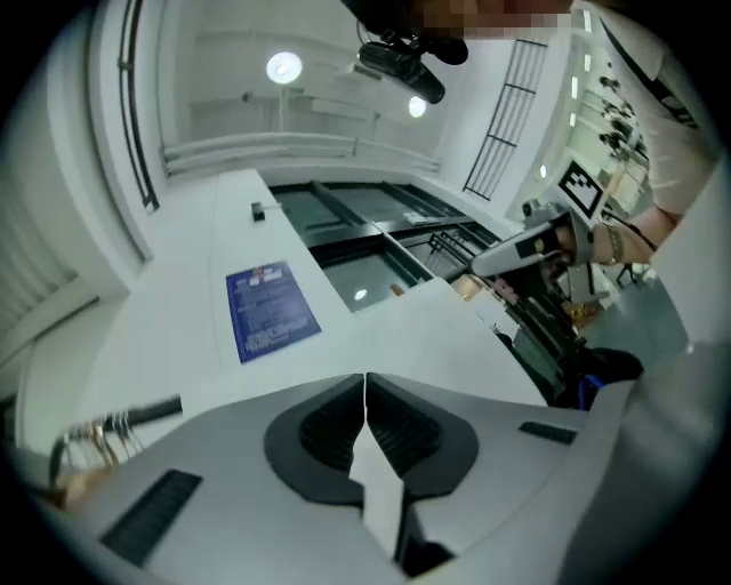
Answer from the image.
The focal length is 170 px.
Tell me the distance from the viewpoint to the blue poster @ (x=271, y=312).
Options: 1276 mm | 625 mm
625 mm
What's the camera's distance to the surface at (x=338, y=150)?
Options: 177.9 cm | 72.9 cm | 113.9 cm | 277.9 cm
277.9 cm
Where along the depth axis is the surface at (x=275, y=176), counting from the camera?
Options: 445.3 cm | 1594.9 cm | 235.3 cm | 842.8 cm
235.3 cm
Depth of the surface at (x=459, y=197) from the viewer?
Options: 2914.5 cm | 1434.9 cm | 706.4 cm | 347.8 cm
347.8 cm
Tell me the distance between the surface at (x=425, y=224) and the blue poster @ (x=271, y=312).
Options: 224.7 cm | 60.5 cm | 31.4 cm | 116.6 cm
224.7 cm
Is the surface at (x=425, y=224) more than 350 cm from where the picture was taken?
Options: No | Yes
No
